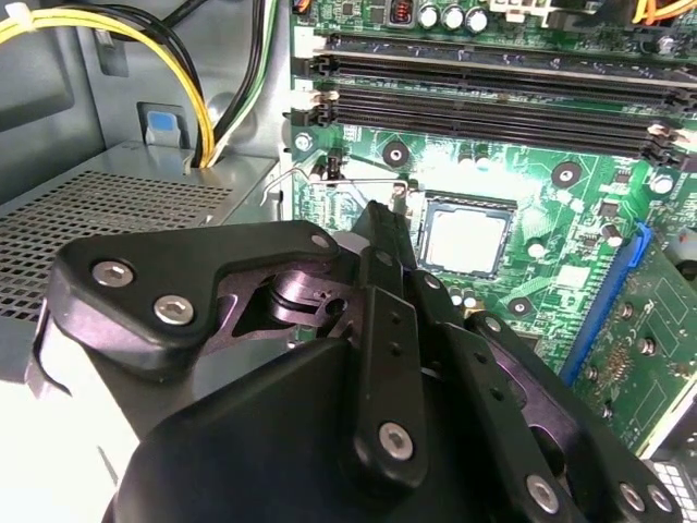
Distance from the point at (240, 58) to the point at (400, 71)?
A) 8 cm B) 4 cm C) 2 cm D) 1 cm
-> A
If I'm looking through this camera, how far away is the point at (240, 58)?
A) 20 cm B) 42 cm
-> A
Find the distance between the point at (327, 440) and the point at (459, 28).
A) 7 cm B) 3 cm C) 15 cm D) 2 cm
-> C
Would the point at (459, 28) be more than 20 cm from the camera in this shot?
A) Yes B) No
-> B
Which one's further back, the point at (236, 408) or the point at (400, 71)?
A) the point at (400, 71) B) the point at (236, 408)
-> A
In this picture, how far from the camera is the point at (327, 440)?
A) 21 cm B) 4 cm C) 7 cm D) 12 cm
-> C
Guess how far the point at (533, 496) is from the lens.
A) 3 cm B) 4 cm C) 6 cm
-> C
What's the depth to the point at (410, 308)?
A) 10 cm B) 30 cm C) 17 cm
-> A
